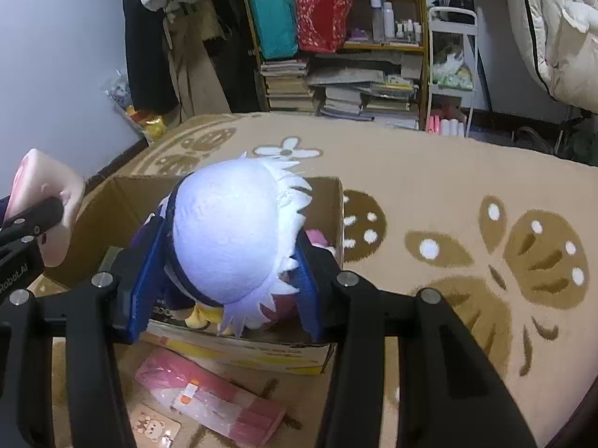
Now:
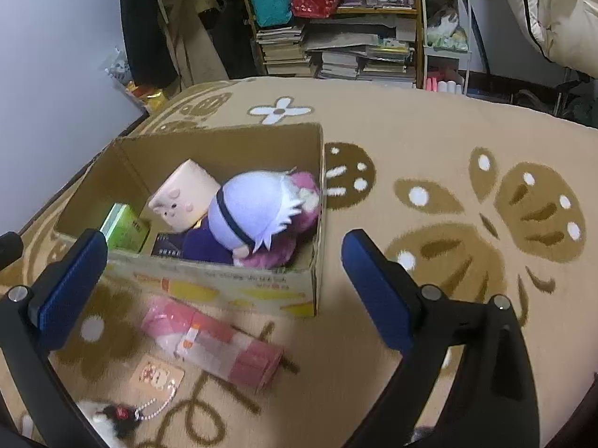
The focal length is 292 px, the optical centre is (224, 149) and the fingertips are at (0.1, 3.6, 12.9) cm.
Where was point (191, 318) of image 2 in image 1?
[190, 373]
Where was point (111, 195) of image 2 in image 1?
[106, 237]
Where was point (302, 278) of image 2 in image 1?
[318, 351]
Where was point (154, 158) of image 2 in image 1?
[155, 200]
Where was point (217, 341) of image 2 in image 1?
[217, 399]
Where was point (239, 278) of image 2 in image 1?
[250, 347]
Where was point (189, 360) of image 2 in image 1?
[187, 414]
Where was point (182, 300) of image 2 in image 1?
[180, 353]
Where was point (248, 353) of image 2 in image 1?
[250, 412]
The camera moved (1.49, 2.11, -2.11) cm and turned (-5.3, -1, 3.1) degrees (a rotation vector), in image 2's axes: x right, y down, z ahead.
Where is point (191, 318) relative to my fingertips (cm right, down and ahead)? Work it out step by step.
Same point in image 1: (190, 373)
Lens distortion: significant, but it mostly cancels in the depth
With the camera's turn undone = (190, 373) rotated by (5.3, 1, -3.1) degrees = (208, 334)
Parallax in x = 208 - 191 = 17 px
Pixels from centre = 208 - 224 = -16 px
Depth = (focal length * move right - pixels from centre * move ahead) / parallax = (292 * 1.49 - (-16) * (-2.11)) / 17 = (435.08 - 33.76) / 17 = 401.32 / 17 = 23.6 cm
Right of the camera ≈ -3.0 cm
Down from the camera ≈ 15.7 cm
From the fingertips = (right, down, depth) - fingertips = (-3.0, 15.7, 23.6) - (0.1, 3.6, 12.9) = (-3.1, 12.1, 10.7) cm
If I closed now, would that point be between the fingertips? no
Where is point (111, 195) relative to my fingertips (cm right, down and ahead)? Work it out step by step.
Same point in image 1: (106, 237)
Lens distortion: too large to triangulate
Depth ≈ 32.7 cm
Right of the camera ≈ -13.6 cm
Down from the camera ≈ 5.5 cm
From the fingertips = (right, down, depth) - fingertips = (-13.6, 5.5, 32.7) - (0.1, 3.6, 12.9) = (-13.7, 1.9, 19.8) cm
If I closed now, would that point be between the fingertips? no
